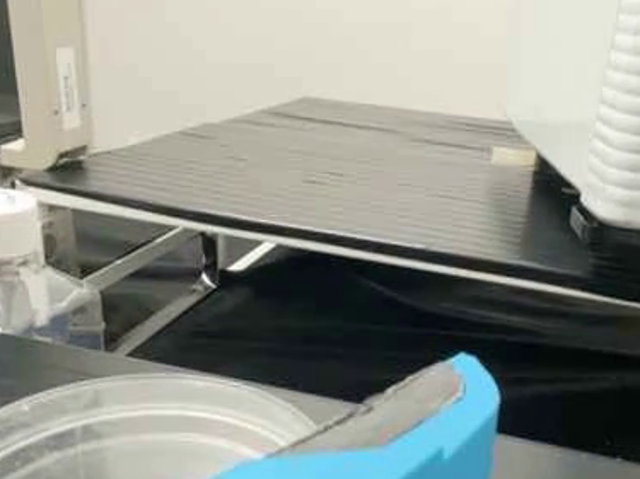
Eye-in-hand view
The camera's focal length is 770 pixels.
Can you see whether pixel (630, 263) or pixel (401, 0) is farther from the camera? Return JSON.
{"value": "pixel (401, 0)"}

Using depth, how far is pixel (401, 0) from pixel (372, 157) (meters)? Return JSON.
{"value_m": 0.535}

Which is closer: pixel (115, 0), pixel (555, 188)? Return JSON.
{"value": "pixel (555, 188)"}

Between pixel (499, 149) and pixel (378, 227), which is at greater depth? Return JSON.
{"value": "pixel (499, 149)"}

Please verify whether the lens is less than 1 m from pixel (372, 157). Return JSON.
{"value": true}

